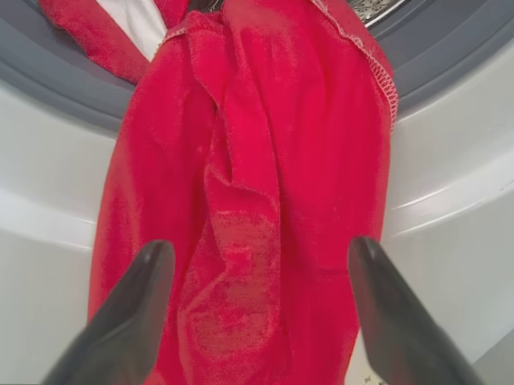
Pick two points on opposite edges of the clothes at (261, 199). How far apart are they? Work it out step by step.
Physical span ≈ 13.6 cm
Opposite edges: (97, 226), (388, 179)
Span in pixels = √((388 − 97)² + (226 − 179)²) = 295 px
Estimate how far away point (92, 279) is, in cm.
21.0
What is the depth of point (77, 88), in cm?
21.3
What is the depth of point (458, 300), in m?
0.330
